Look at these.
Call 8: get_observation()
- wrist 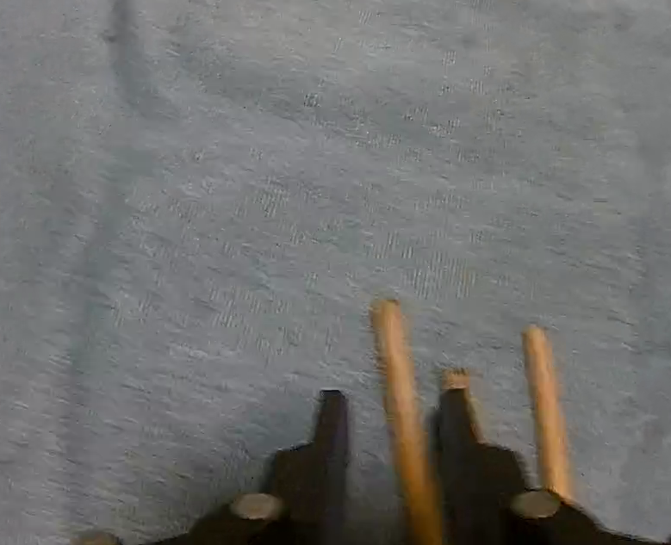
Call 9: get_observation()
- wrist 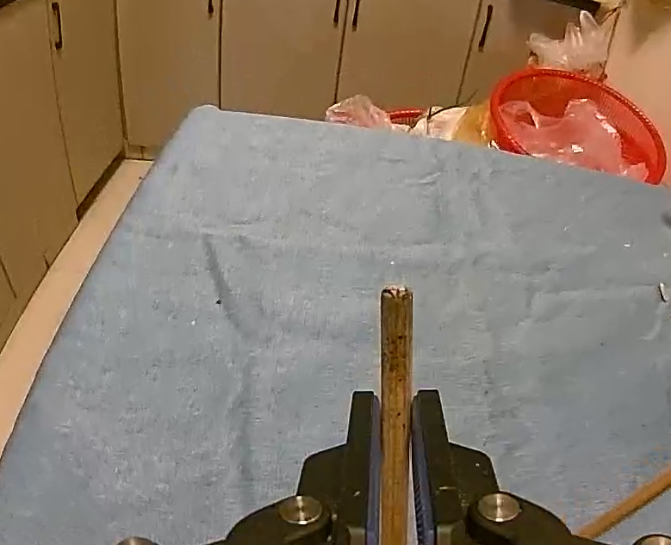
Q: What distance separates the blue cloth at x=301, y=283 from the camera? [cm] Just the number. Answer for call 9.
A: 40.1
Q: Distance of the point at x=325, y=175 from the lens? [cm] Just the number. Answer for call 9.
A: 51.1
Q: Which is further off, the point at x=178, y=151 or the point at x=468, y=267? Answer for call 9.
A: point at x=178, y=151
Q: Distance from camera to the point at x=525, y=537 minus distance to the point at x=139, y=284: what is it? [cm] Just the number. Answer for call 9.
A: -31.2
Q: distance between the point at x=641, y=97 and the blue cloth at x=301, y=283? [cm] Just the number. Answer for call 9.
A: 101.1
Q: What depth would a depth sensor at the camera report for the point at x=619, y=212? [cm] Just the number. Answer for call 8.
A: 15.8
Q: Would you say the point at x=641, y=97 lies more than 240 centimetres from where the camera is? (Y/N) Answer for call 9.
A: N
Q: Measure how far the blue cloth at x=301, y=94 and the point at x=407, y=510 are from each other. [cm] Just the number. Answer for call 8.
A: 12.5
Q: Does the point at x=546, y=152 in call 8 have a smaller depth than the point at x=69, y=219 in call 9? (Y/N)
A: Y
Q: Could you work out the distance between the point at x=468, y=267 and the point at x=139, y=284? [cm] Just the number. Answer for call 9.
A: 26.5
